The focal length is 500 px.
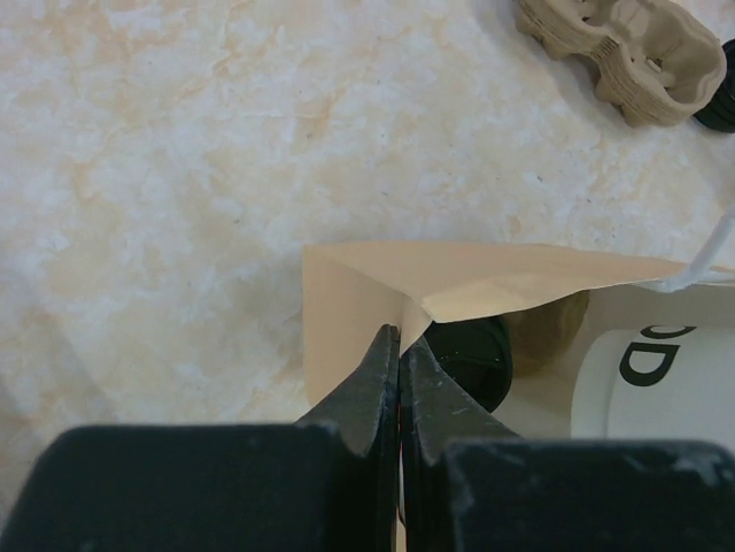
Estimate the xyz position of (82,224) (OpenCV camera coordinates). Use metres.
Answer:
(-0.221, -0.040, 0.399)

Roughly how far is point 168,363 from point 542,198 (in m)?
0.363

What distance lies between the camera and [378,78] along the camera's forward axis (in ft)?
1.539

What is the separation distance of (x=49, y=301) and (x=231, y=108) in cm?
21.0

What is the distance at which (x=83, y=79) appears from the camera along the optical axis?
422mm

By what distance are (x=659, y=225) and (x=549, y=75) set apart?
194 millimetres

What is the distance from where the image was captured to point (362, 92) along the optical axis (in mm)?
463

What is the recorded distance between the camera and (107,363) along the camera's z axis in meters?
0.382

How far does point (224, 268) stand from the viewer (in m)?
0.411

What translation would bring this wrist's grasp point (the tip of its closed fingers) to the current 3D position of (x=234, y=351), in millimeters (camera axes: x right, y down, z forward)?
(-114, 40, 250)

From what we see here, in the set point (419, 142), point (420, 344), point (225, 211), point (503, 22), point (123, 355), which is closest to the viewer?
point (420, 344)

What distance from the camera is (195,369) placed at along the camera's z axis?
0.391 m

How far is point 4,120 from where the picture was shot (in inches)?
15.97

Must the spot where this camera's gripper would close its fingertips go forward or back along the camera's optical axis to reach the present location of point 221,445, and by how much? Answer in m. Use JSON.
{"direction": "back", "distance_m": 0.115}

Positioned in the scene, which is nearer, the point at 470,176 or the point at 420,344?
the point at 420,344

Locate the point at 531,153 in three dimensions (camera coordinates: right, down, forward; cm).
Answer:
(16.2, -12.1, 48.1)

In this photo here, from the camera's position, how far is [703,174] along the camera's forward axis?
0.513 meters

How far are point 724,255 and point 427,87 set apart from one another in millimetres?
357

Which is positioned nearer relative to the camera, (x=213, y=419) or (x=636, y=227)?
(x=213, y=419)

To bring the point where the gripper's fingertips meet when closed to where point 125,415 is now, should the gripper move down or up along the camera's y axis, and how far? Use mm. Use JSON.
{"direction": "down", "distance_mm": 84}

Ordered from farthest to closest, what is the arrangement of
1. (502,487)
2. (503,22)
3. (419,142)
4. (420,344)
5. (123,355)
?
(503,22) > (419,142) > (123,355) > (420,344) > (502,487)

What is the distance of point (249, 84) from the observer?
0.446 m

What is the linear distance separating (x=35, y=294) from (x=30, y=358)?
1.83 inches

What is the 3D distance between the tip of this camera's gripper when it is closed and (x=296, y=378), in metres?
0.269

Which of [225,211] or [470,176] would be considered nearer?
[225,211]

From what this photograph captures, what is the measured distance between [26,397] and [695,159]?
65.6cm

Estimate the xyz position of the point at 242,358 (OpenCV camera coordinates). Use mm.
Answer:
(-98, 65, 399)
